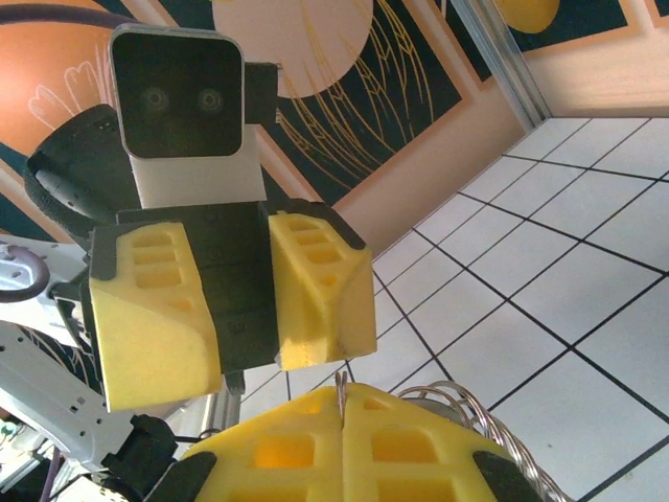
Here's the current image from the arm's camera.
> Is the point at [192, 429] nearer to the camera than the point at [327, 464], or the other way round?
The point at [327, 464]
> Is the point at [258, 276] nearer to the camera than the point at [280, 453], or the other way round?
The point at [280, 453]
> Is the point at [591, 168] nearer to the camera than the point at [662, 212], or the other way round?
The point at [662, 212]
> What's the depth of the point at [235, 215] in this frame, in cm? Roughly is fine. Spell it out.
Sixteen centimetres
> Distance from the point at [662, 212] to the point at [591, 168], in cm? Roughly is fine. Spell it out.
Fourteen centimetres
